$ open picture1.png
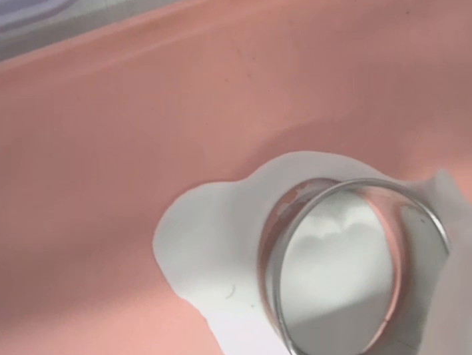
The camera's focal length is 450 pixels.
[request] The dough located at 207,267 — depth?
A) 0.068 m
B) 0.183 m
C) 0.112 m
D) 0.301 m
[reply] B
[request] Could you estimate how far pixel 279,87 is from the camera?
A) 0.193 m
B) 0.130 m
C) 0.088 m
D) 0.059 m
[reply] A
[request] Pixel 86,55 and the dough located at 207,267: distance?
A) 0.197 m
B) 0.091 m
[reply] B
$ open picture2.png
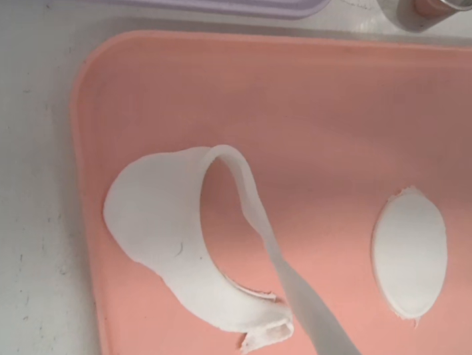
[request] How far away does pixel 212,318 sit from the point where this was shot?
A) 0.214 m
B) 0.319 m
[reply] A
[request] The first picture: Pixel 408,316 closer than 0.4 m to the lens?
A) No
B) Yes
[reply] B
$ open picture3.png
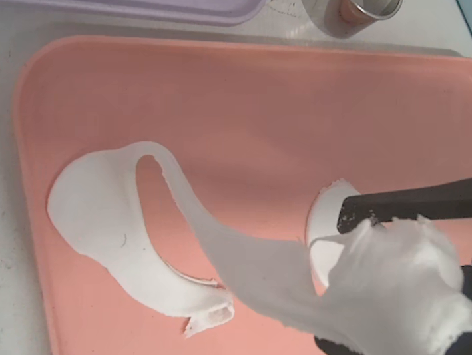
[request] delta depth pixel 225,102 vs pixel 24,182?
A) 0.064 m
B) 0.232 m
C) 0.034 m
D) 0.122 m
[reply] A
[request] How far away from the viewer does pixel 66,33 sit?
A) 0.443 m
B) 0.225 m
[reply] B
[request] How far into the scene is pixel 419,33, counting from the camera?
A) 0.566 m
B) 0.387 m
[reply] B
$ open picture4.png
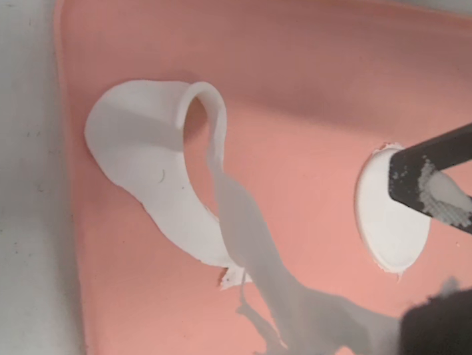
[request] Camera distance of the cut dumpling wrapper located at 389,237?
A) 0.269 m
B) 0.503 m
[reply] A
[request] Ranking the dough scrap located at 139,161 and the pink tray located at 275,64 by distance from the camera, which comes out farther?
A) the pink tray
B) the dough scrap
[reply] A
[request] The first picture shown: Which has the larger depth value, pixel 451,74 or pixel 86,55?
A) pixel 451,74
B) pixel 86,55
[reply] A
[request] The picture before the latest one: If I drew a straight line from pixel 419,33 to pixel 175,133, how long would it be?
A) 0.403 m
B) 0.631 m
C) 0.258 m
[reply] C
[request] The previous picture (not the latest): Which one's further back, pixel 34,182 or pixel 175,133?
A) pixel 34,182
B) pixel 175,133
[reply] B
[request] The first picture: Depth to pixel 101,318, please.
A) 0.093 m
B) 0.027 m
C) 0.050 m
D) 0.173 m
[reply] D
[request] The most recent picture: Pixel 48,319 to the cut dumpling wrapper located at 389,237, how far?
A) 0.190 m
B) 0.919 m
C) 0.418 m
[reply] A
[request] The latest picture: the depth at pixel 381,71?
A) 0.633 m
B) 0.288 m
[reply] B
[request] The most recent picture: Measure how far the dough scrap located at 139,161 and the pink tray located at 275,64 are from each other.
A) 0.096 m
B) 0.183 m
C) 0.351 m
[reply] A
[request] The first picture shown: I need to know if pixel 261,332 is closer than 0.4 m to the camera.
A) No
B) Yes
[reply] B
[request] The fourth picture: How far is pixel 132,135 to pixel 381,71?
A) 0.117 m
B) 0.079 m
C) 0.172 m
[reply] C
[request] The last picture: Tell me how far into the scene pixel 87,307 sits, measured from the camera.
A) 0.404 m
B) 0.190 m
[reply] B
